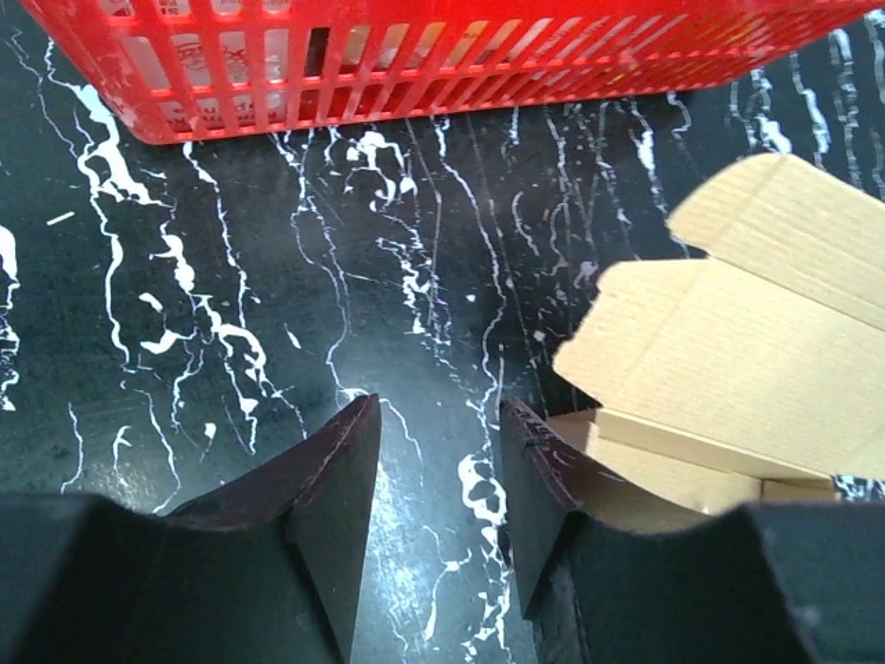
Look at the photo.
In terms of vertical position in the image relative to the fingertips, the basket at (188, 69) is further up.
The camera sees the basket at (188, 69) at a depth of 19.4cm.
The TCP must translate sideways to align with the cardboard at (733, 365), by 14.9cm to the right.
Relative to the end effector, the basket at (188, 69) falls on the left.
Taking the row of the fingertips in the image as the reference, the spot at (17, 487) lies below it.
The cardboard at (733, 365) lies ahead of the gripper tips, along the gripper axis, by 8.5cm.
